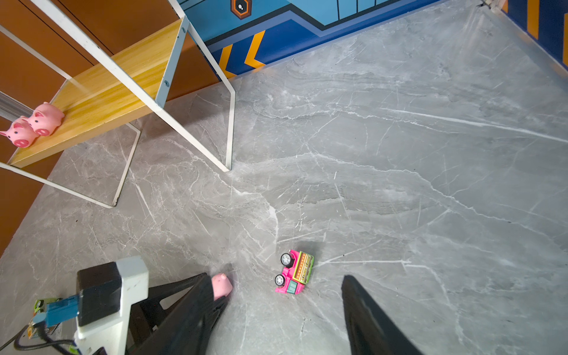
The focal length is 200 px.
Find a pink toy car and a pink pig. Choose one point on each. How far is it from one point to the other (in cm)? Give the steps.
Pink toy car: at (290, 281), depth ≈ 22.3 cm
Pink pig: at (44, 121), depth ≈ 28.4 cm
Difference across the image ≈ 39.3 cm
Depth difference = 28.4 − 22.3 = 6.1 cm
Straight-line distance = √(difference across the image² + depth difference²) = √(39.3² + 6.1²) = 39.8 cm
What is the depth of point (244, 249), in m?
0.288
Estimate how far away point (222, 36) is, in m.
0.457
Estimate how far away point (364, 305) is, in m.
0.072
